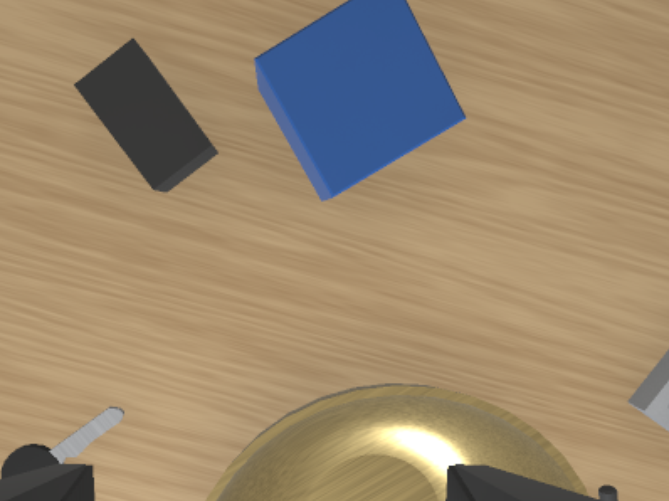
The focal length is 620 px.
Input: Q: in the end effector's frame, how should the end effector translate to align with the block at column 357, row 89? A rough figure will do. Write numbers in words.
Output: Right by twenty-five millimetres, up by ninety-nine millimetres
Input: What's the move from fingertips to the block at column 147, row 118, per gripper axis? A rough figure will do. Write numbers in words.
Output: Left by forty-three millimetres, up by ninety-three millimetres, forward by eighty-five millimetres
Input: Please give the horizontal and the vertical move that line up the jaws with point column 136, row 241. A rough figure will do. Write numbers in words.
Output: Left by fifty-four millimetres, up by fifty-one millimetres
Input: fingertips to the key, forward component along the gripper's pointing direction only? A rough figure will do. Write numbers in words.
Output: One hundred five millimetres
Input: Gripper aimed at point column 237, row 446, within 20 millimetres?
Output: No
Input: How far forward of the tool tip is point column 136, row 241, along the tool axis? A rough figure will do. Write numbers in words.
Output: One hundred eleven millimetres
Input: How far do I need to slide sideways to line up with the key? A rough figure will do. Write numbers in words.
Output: Left by eighty-six millimetres
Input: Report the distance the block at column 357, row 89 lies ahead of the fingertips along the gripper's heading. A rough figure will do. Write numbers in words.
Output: Sixty-six millimetres
